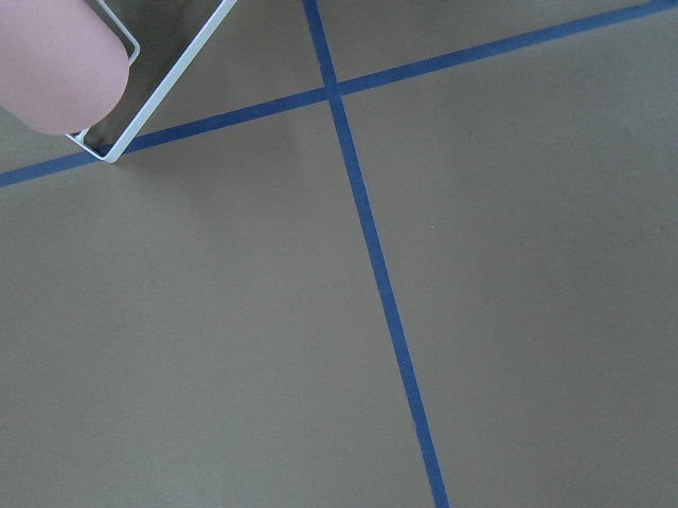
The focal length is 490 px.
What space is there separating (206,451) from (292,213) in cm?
18.7

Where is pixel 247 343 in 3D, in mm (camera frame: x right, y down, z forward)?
(-68, 64, 362)

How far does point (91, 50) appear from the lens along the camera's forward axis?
0.269m

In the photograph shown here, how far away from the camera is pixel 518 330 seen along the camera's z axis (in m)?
0.361

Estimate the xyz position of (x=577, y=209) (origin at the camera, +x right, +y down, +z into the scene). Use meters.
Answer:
(0.174, -0.035, 0.360)

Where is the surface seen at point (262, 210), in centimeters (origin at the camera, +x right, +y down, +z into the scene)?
(-5.7, -3.4, 36.1)

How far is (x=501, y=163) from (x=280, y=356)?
0.215 m

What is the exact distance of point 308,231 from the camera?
1.184 feet

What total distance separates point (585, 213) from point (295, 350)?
235 millimetres

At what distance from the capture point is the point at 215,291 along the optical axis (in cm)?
36.1

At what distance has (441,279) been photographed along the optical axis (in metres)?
0.361

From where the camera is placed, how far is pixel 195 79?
35.9 cm

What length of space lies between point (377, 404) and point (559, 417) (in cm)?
13.4

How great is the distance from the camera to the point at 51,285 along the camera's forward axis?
0.361m

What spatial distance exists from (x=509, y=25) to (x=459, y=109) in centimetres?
7.1

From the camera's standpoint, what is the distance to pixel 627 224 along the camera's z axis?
0.360m

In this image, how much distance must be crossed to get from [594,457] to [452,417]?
109 mm

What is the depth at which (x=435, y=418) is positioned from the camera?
36.3cm
